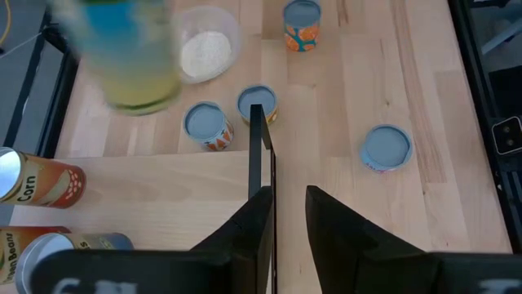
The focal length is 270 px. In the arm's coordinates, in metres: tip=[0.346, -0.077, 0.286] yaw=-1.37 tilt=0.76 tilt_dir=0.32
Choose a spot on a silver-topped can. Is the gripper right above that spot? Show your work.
Silver-topped can: at (207, 126)
Where the gripper would land: (294, 242)
Gap right in the picture: about -0.121 m
Gap up in the picture: about 0.161 m
Picture right, in the arm's axes = (cos(yaw), sin(yaw)) = (cos(-1.37), sin(-1.37)) = (0.199, -0.980)
Picture up, in the arm's axes = (-sin(yaw), cos(yaw)) = (0.980, 0.199)
Move = gap right * picture right + gap up * picture up = -0.121 * (0.199, -0.980) + 0.161 * (0.980, 0.199) = (0.134, 0.151) m
Target = tip + move = (0.346, -0.077) + (0.134, 0.151) = (0.480, 0.074) m
Distance to move = sqrt(0.134^2 + 0.151^2) = 0.202 m
Lined up (within 0.02 m)? 0.202 >= 0.02, so no
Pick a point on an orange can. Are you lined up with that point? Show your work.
Orange can: at (42, 182)
Where the gripper would land: (294, 242)
Gap right in the picture: about -0.314 m
Gap up in the picture: about 0.067 m
Picture right, in the arm's axes = (cos(yaw), sin(yaw)) = (cos(-1.37), sin(-1.37)) = (0.199, -0.980)
Picture up, in the arm's axes = (-sin(yaw), cos(yaw)) = (0.980, 0.199)
Move = gap right * picture right + gap up * picture up = -0.314 * (0.199, -0.980) + 0.067 * (0.980, 0.199) = (0.003, 0.321) m
Target = tip + move = (0.346, -0.077) + (0.003, 0.321) = (0.349, 0.244) m
Distance to move = sqrt(0.003^2 + 0.321^2) = 0.321 m
Lined up (within 0.02 m)? 0.321 >= 0.02, so no
